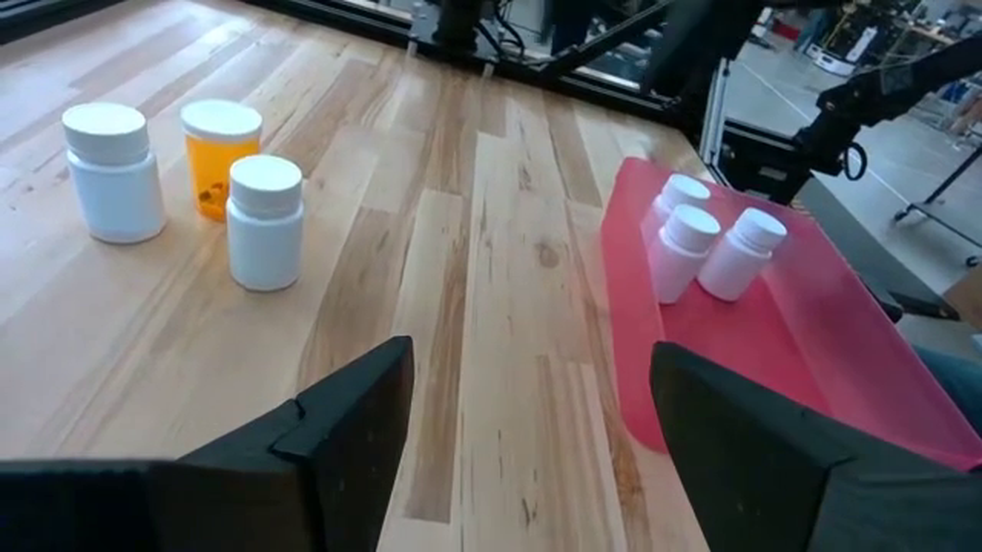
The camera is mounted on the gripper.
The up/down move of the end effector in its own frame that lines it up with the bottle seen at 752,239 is 48 mm down.
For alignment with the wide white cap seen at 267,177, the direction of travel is left.
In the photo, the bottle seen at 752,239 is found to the right of the gripper.
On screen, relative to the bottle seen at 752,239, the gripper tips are lower.
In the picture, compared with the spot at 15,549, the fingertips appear higher.
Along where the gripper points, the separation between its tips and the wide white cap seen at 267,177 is 168 mm.
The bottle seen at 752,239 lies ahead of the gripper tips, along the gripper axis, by 283 mm.
